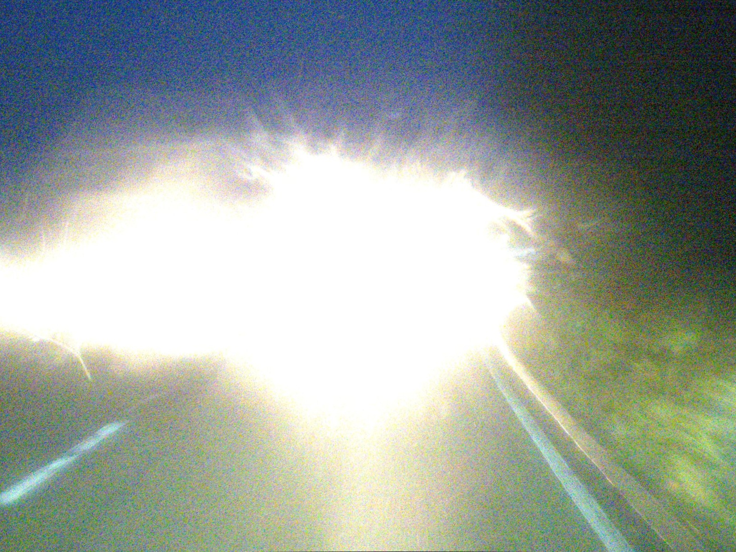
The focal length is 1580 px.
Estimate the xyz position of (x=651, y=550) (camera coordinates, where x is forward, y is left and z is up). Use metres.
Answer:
(7.91, -1.43, -1.37)

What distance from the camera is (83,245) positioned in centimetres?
2547

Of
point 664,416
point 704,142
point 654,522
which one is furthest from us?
point 704,142

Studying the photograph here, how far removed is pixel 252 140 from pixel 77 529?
45.1 meters

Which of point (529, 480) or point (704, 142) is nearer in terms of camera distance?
point (529, 480)

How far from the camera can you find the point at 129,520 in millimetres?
8693

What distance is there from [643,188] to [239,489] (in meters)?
24.5

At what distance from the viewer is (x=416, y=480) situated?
10194 mm

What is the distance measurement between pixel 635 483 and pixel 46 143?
673 inches

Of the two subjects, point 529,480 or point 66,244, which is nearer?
point 529,480

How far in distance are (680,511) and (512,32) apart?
112 ft

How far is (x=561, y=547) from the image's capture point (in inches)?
317

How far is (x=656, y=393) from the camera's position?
43.1 ft

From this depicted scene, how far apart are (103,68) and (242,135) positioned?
27625 millimetres

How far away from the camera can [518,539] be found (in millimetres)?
8215

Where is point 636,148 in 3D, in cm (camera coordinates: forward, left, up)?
(3579, -612, 289)

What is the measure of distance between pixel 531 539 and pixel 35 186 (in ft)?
59.8

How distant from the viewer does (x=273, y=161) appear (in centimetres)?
5295

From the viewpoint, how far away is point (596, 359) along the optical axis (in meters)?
17.8

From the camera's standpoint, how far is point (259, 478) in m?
10.4

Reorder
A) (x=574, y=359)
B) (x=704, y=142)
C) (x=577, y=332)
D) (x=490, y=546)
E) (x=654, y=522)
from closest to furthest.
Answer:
1. (x=490, y=546)
2. (x=654, y=522)
3. (x=574, y=359)
4. (x=704, y=142)
5. (x=577, y=332)

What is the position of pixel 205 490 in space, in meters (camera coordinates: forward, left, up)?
(9.89, 1.02, -1.33)
